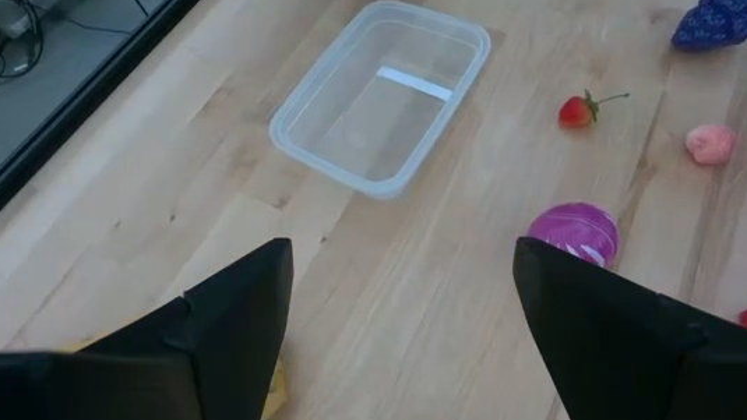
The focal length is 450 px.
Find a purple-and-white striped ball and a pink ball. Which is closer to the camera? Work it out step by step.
Purple-and-white striped ball: pixel (575, 226), depth: about 28.2 cm
Pink ball: pixel (712, 137), depth: about 31.8 cm
Compare the depths: 28.2 < 31.8
Closer: purple-and-white striped ball
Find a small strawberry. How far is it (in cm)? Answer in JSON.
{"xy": [578, 113], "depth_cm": 35.5}
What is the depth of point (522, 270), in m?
0.103
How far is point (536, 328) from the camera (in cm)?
9.6
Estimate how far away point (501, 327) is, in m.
0.302
